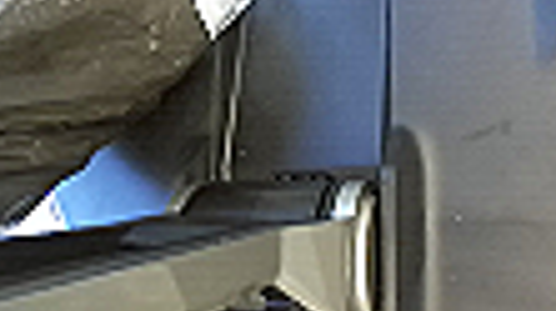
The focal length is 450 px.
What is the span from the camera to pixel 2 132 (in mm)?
355

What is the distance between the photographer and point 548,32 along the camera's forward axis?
370 mm

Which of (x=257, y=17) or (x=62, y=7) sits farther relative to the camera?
(x=257, y=17)

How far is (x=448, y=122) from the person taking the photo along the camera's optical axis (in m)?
0.391

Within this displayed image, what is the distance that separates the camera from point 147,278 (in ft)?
0.556

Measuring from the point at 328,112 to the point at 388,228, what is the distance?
0.519ft

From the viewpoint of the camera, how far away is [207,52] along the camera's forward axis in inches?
20.96

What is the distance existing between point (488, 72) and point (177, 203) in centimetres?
30.5

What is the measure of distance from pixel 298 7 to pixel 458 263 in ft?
1.048

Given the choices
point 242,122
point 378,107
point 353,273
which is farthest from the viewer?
point 242,122

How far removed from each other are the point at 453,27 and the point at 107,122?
327 millimetres

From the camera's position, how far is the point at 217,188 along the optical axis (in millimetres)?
399

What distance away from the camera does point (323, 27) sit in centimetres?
49.2

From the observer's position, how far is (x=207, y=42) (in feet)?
1.594

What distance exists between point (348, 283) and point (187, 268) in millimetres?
165

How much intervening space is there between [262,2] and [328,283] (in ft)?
1.149

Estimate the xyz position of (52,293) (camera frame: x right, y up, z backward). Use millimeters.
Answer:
(-66, -41, -138)

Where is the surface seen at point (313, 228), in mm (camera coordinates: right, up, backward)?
(23, -48, -294)

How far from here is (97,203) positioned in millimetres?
560

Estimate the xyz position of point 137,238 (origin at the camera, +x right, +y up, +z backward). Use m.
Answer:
(-0.085, -0.051, -0.282)

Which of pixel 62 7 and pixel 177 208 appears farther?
pixel 177 208

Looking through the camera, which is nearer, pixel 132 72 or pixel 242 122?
pixel 132 72

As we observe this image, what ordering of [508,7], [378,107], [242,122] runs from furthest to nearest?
[242,122] → [378,107] → [508,7]
